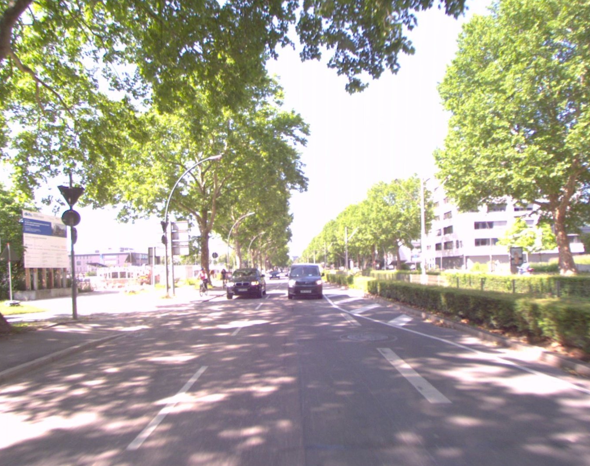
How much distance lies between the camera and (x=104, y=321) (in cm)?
1386

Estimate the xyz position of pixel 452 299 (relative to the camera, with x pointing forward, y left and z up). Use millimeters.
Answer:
(10573, -4219, -1797)

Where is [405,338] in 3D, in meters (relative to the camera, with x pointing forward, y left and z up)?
(8.86, -2.50, -2.41)

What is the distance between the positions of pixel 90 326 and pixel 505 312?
37.8ft

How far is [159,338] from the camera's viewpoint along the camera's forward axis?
10.1 m

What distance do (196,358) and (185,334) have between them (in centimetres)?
322

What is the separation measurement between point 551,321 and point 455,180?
29.6 meters

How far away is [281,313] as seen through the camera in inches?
565

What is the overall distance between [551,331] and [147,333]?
9.69 m

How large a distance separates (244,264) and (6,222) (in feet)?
112

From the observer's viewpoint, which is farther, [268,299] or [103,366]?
[268,299]

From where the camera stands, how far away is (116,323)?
526 inches

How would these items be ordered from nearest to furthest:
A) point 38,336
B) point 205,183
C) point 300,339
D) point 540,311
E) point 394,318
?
point 540,311 < point 300,339 < point 38,336 < point 394,318 < point 205,183

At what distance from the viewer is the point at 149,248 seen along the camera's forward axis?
1291 inches

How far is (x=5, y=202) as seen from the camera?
2907cm

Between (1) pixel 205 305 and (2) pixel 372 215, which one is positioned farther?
(2) pixel 372 215

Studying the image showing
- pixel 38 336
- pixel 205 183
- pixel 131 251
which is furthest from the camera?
pixel 205 183

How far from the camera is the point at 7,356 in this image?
24.8 ft

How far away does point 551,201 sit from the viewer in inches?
1380

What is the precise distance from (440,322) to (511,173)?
23.8 meters

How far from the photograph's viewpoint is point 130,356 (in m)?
8.08

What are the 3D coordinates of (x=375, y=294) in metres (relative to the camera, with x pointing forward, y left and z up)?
(21.00, -4.29, -3.31)

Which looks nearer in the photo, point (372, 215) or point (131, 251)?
point (131, 251)
